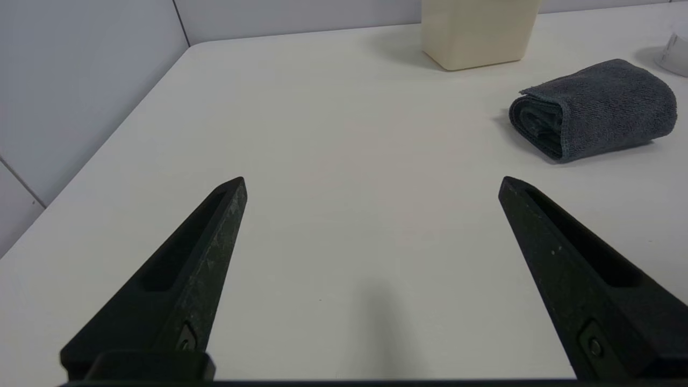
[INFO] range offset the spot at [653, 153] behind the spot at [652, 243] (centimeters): 6.4
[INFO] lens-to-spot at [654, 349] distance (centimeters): 6.2
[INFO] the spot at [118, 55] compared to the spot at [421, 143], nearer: spot at [421, 143]
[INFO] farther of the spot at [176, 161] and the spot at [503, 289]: spot at [176, 161]
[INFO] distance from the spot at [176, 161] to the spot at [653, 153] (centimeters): 41.2
